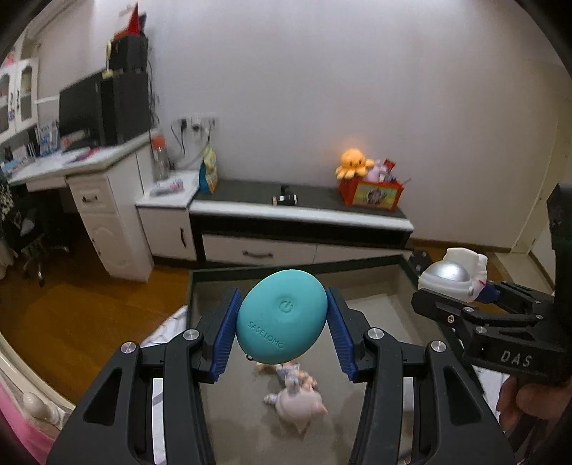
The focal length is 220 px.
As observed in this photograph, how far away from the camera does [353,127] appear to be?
1.077 metres

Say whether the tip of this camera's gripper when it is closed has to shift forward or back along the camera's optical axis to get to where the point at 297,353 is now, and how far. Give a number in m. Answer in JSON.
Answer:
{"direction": "back", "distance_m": 0.038}

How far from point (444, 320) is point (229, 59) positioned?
4.119 feet

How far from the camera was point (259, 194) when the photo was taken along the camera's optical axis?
112.6 cm

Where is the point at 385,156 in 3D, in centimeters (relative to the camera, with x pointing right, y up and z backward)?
(63.8, 47.8, -117.1)

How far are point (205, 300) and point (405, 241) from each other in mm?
1150

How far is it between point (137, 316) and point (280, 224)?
869mm

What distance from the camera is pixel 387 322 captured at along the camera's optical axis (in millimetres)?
250

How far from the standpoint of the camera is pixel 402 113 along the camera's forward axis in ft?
3.273

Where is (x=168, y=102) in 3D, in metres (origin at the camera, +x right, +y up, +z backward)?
(-0.622, 0.742, -0.951)

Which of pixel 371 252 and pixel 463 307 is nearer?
pixel 463 307

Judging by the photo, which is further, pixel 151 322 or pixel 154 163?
pixel 154 163

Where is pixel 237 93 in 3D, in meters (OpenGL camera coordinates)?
(-0.222, 0.737, -0.962)

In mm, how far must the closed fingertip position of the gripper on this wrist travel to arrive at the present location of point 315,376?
133

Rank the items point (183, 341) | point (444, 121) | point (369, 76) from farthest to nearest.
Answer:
point (444, 121) > point (369, 76) > point (183, 341)

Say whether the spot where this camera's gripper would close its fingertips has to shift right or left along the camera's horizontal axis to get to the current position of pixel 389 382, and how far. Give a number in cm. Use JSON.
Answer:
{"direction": "right", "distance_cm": 3.3}

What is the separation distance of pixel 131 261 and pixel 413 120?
5.855ft

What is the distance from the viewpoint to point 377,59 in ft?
2.684

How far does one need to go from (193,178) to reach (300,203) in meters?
0.597

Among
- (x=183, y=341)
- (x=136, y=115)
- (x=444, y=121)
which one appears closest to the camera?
(x=183, y=341)

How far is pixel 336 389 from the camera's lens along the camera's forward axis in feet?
0.594

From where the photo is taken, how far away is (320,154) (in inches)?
46.30

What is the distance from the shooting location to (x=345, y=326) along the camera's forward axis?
0.259 ft

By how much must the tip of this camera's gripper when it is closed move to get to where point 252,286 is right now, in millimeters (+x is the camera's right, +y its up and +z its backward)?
(-31, -22, -110)

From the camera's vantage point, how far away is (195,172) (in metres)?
1.181

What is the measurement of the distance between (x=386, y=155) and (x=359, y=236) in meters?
0.560

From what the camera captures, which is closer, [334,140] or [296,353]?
[296,353]
